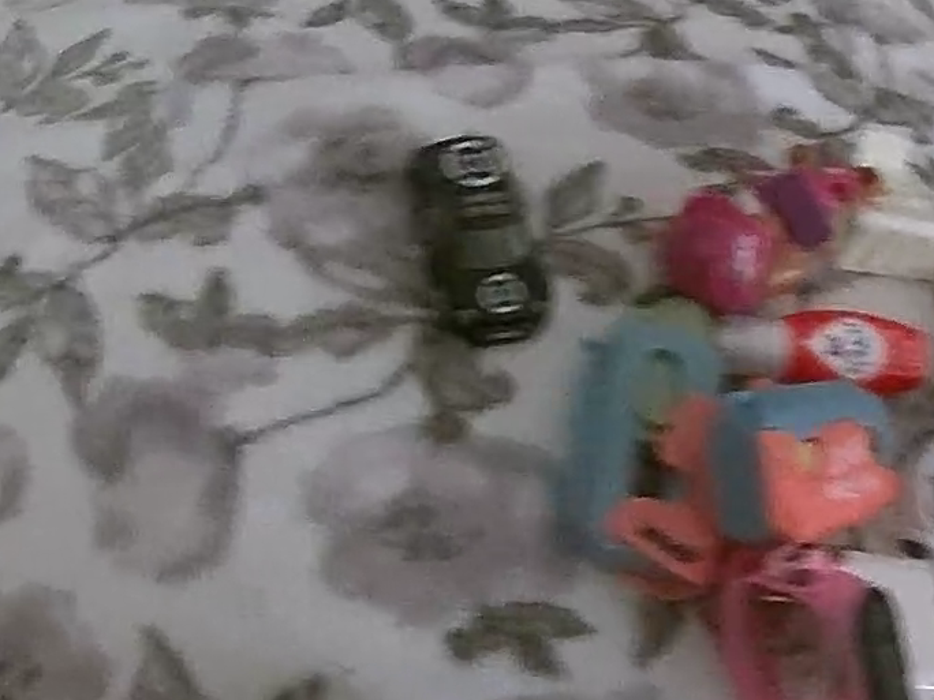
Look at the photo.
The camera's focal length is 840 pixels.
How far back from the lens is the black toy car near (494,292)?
24.0 centimeters, roughly.

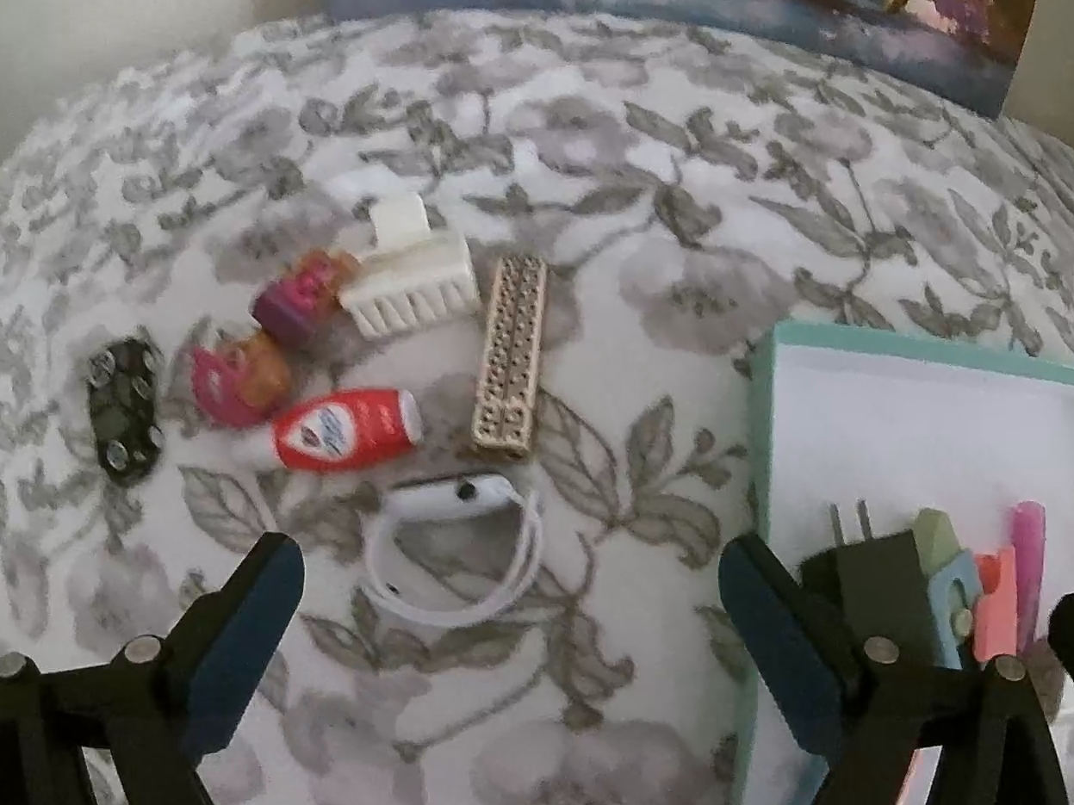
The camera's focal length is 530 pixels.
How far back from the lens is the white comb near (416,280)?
19.1 centimeters, roughly.

